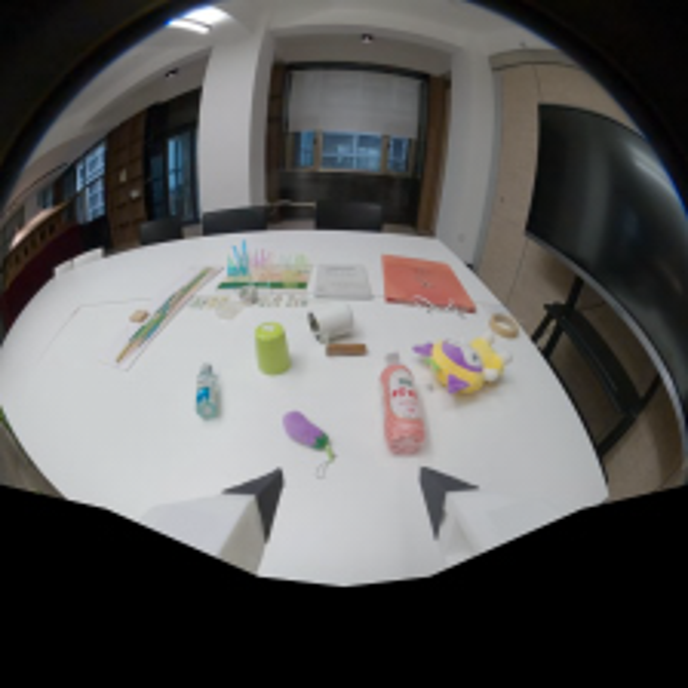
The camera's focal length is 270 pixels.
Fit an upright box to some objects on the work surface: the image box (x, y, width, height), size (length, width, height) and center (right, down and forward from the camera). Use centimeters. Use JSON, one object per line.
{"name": "pink bottle", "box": [381, 353, 43, 102], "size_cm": [17.1, 5.9, 6.5], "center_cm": [9.3, 10.6, 44.8]}
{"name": "purple eggplant toy", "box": [283, 412, 52, 49], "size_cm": [9.3, 3.6, 3.4], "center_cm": [-5.8, 14.9, 40.8]}
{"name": "small blue bottle", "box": [197, 362, 21, 59], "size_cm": [11.7, 4.1, 4.2], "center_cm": [-25.9, 8.7, 46.3]}

